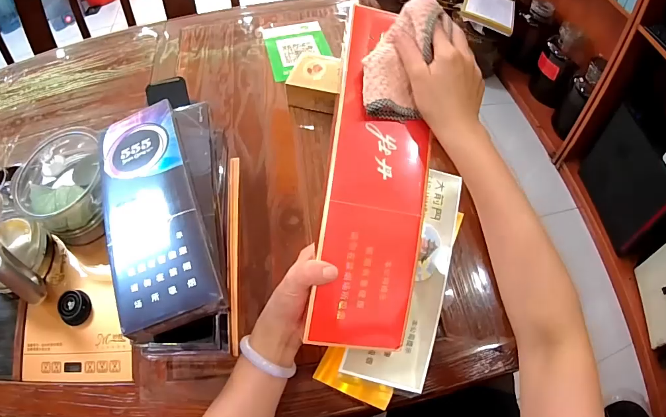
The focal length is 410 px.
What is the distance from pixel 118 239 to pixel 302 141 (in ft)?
1.067

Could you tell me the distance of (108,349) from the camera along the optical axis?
0.458 meters

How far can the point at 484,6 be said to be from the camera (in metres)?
1.408

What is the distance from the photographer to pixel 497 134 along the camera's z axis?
180.3 cm

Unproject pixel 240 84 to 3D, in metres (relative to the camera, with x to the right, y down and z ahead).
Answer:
(-0.161, -0.219, 0.680)

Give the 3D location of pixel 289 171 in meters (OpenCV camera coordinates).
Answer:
(-0.063, -0.054, 0.587)

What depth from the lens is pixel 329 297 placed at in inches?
14.11

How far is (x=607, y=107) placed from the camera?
1.101 m

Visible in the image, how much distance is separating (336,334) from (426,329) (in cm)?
10.6

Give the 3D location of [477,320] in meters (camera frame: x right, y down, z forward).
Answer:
(0.185, 0.141, 0.480)

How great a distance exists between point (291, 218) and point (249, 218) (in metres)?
0.058

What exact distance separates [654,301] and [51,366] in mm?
1584

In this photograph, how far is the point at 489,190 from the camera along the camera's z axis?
0.342m

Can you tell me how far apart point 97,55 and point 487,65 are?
1509mm

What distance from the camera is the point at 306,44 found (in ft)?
2.438

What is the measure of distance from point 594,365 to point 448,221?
24.7cm

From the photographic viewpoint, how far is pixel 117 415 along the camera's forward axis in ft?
1.287

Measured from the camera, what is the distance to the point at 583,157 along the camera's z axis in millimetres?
1331
